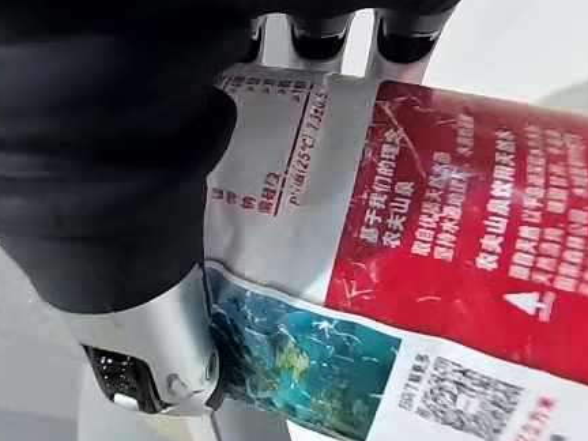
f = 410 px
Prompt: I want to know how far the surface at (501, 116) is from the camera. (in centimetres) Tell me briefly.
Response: The depth of the surface at (501, 116) is 8.4 cm.

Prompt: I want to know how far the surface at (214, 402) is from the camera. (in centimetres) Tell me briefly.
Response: The depth of the surface at (214, 402) is 8.3 cm.

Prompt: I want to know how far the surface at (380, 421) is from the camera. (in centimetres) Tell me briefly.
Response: The depth of the surface at (380, 421) is 8.1 cm.

